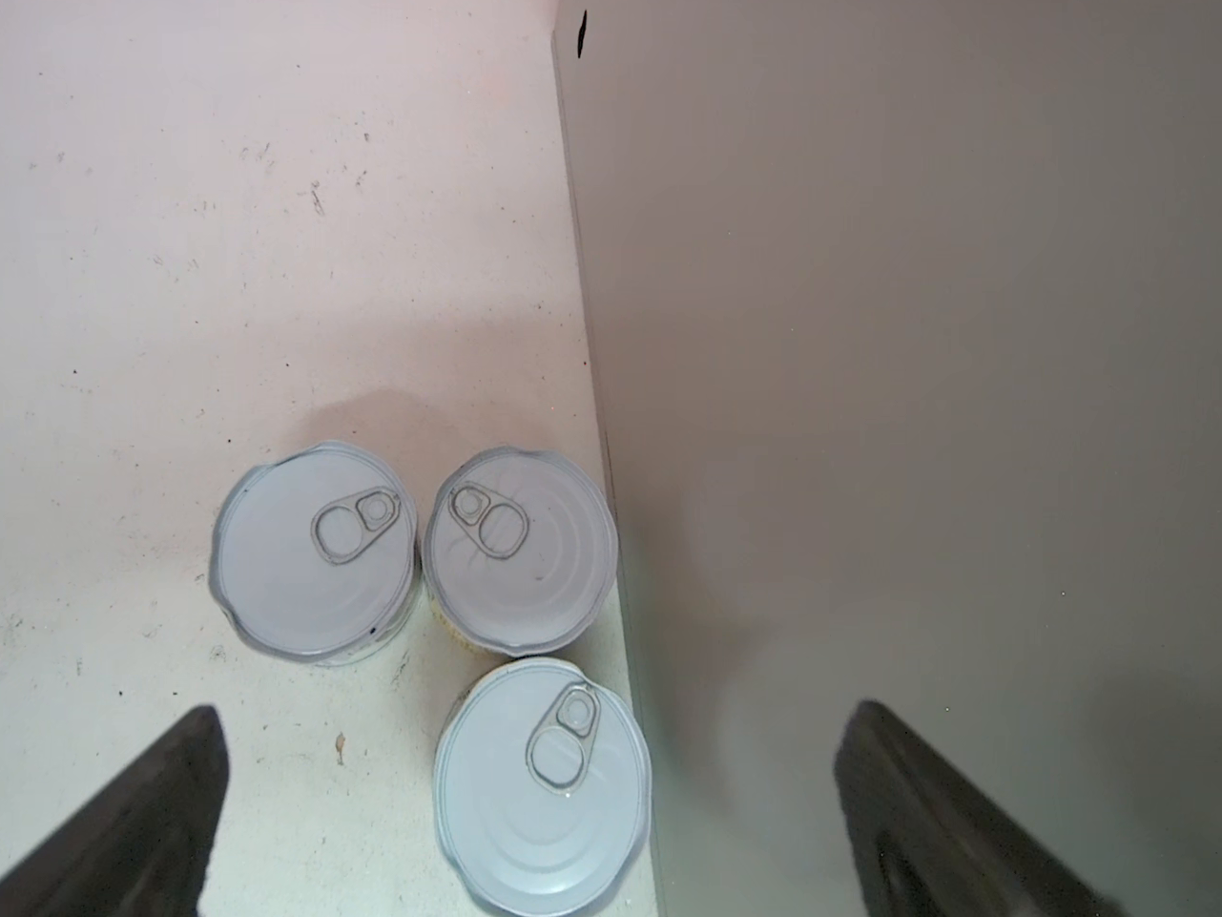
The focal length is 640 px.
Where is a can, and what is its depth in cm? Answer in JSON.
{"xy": [310, 576], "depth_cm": 23.1}
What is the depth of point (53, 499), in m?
0.285
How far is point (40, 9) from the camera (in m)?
0.389
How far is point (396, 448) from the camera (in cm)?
31.5
